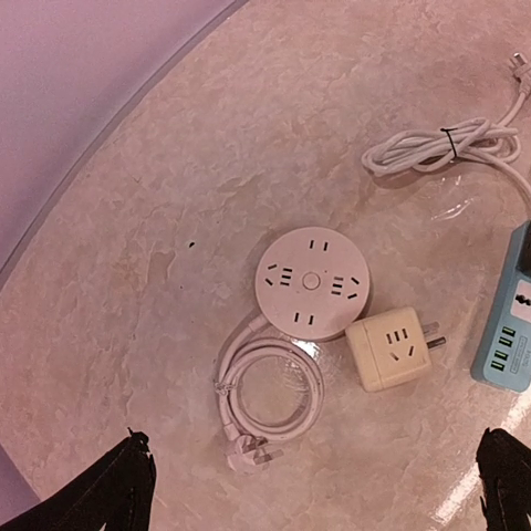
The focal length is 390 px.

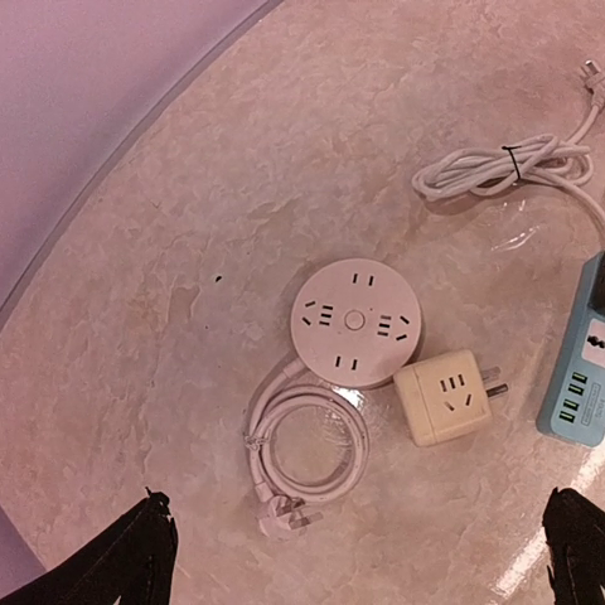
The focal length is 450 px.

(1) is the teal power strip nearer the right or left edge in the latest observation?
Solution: Right.
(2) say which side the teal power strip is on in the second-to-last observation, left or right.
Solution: Right.
